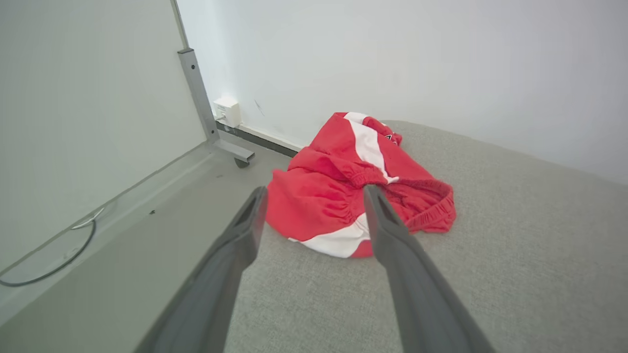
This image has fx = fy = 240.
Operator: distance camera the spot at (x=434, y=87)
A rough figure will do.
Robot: 52 cm
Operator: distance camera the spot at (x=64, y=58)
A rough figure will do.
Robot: 44 cm
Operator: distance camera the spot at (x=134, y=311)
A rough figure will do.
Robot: 49 cm
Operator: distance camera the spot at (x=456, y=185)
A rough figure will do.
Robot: 30 cm
